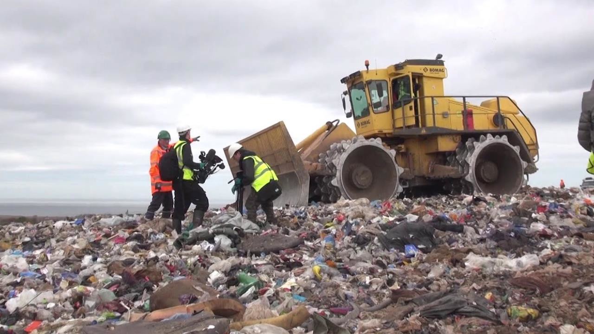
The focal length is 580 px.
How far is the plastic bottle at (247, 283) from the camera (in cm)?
481.2
